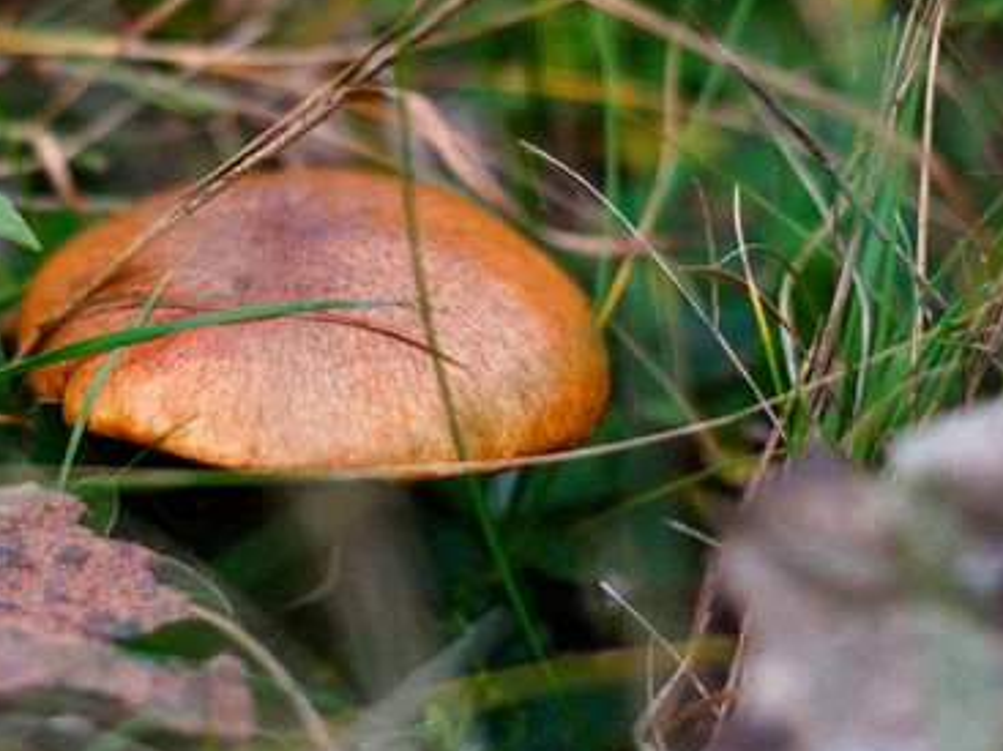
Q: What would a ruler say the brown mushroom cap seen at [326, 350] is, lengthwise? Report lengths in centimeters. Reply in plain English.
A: 7.0 cm.
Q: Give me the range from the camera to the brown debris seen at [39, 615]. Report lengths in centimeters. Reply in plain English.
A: Depth: 23.1 cm.
